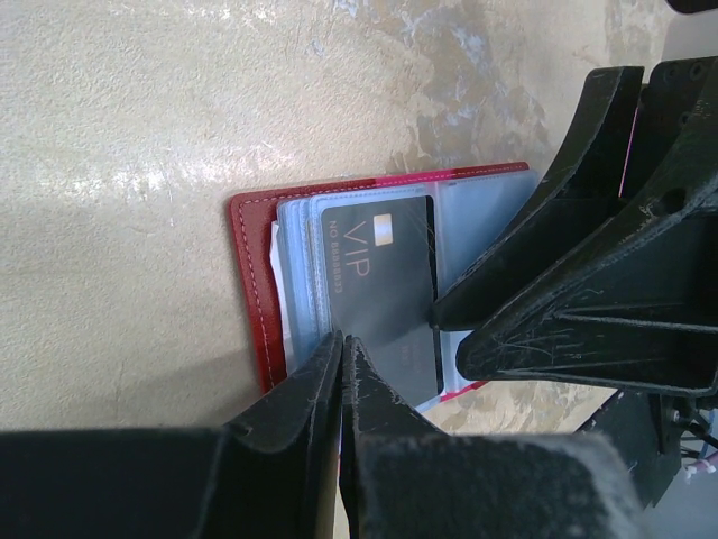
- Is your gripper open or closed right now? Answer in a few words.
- Open
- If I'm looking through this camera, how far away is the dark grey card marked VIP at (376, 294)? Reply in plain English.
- Depth: 6.3 inches.
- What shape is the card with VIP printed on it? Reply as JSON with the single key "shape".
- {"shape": "rectangle"}
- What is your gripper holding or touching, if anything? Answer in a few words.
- The open card holder
